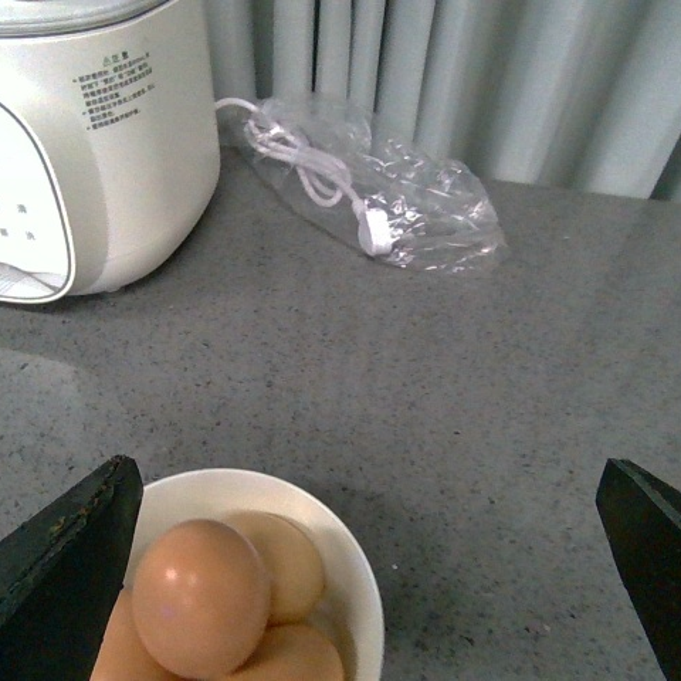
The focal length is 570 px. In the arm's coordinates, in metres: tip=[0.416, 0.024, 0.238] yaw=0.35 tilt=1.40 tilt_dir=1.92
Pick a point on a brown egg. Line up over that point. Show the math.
Brown egg: pixel (202, 580)
Going straight down, the gripper lands: below the picture
Gap right in the picture ≈ -0.038 m
Gap up in the picture ≈ 0.019 m
Picture right, in the arm's axes = (cos(yaw), sin(yaw)) = (cos(0.35), sin(0.35)) = (0.939, 0.343)
Picture up, in the arm's axes = (-sin(yaw), cos(yaw)) = (-0.343, 0.939)
Move = gap right × picture right + gap up × picture up = -0.038 × (0.939, 0.343) + 0.019 × (-0.343, 0.939) = (-0.042, 0.005) m
Goal = tip + move = (0.416, 0.024) + (-0.042, 0.005) = (0.374, 0.029) m
Distance to move = √((-0.042)² + 0.005²) = 0.042 m
Already lined up (within 0.02 m)? 0.042 ≥ 0.02, so no
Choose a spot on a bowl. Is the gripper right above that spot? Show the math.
Bowl: pixel (212, 493)
Going straight down, the gripper lands: below the picture
Gap right in the picture ≈ -0.047 m
Gap up in the picture ≈ 0.077 m
Picture right, in the arm's axes = (cos(yaw), sin(yaw)) = (cos(0.35), sin(0.35)) = (0.939, 0.343)
Picture up, in the arm's axes = (-sin(yaw), cos(yaw)) = (-0.343, 0.939)
Move = gap right × picture right + gap up × picture up = -0.047 × (0.939, 0.343) + 0.077 × (-0.343, 0.939) = (-0.071, 0.056) m
Goal = tip + move = (0.416, 0.024) + (-0.071, 0.056) = (0.345, 0.080) m
Distance to move = √((-0.071)² + 0.056²) = 0.090 m
Lined up (within 0.02 m)? 0.090 ≥ 0.02, so no
